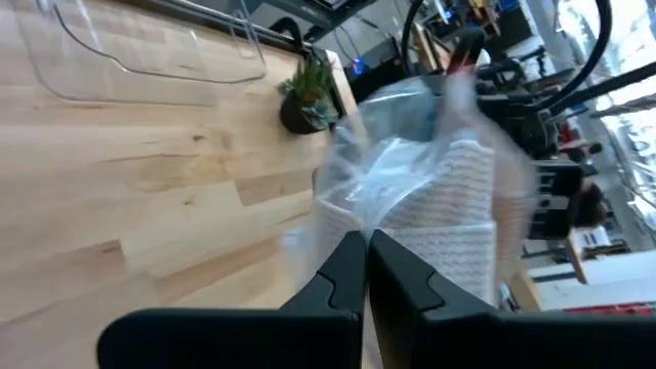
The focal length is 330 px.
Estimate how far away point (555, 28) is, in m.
4.270
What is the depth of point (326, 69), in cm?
62.6
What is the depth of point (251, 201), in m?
0.535
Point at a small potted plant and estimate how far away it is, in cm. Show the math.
Location: (309, 113)
Edges: (300, 63), (311, 132)
Size in pixels = sqrt((311 - 300)^2 + (132 - 63)^2) = 70 px
Actual size: about 13.0 cm
Depth = focal length * actual size / size in pixels = 330 * 13.0 / 70 = 61.3 cm
